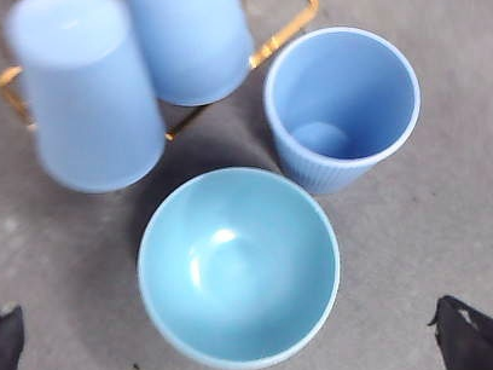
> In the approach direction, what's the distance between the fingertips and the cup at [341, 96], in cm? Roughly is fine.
26 cm
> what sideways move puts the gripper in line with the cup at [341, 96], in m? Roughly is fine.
0.07 m to the right
